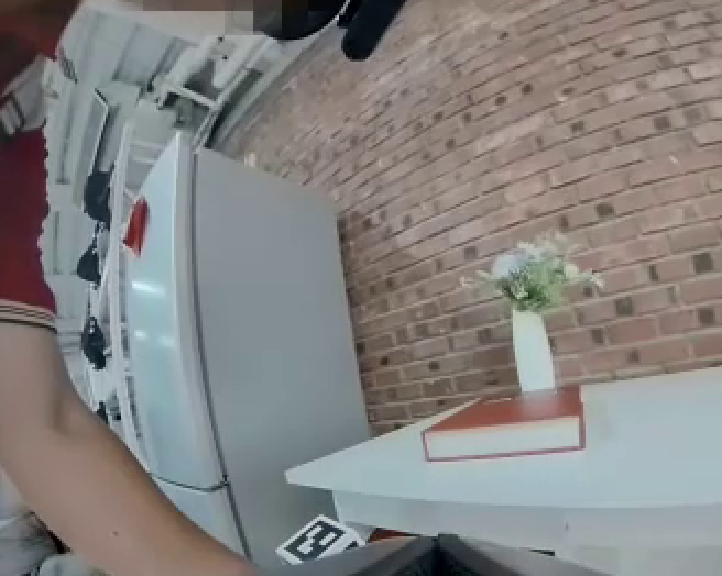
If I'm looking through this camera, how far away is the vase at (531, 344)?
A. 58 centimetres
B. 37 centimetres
A
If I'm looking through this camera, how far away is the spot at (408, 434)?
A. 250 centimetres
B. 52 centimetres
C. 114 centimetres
B
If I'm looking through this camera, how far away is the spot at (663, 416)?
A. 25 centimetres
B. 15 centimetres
A
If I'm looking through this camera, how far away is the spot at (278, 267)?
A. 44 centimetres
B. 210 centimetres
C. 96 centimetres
C
